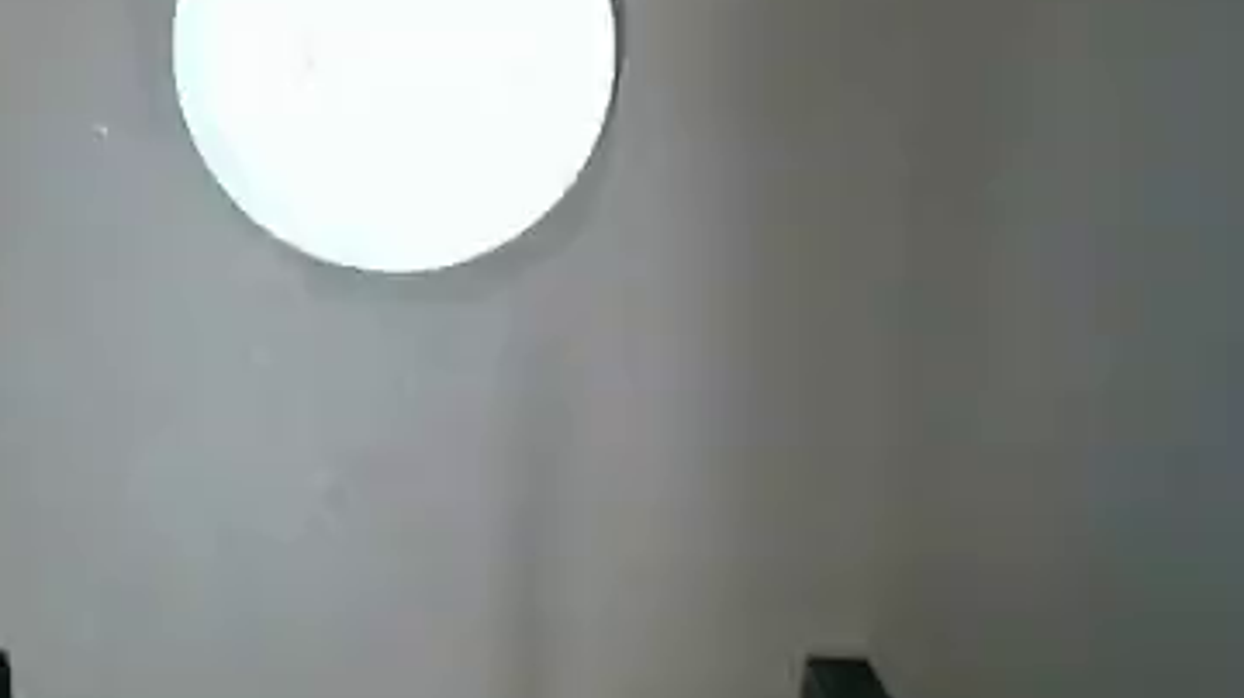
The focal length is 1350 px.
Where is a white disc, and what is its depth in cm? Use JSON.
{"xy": [392, 15], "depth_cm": 57.2}
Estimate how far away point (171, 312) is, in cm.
60.2
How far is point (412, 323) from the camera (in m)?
0.60
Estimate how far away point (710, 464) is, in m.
0.60
